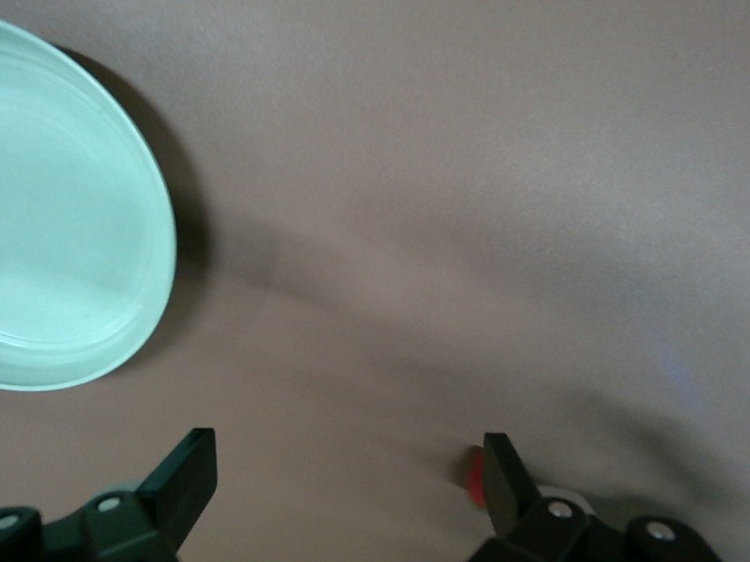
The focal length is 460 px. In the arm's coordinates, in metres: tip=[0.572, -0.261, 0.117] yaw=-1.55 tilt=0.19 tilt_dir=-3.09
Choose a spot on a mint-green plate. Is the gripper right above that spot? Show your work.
Mint-green plate: at (87, 221)
Going straight down, the gripper lands at: (360, 332)
Offset right in the image ~ -0.153 m
Offset up in the image ~ 0.072 m
Image right, in the arm's axes = (cos(yaw), sin(yaw)) = (cos(-1.55), sin(-1.55)) = (0.021, -1.000)
Image up, in the arm's axes = (-sin(yaw), cos(yaw)) = (1.000, 0.021)
Move = offset right * image right + offset up * image up = -0.153 * (0.021, -1.000) + 0.072 * (1.000, 0.021) = (0.069, 0.155) m
New position = tip + move = (0.572, -0.261) + (0.069, 0.155) = (0.641, -0.106) m
Distance to move = sqrt(0.069**2 + 0.155**2) = 0.170 m
Lined up (within 0.02 m)? 0.170 >= 0.02, so no
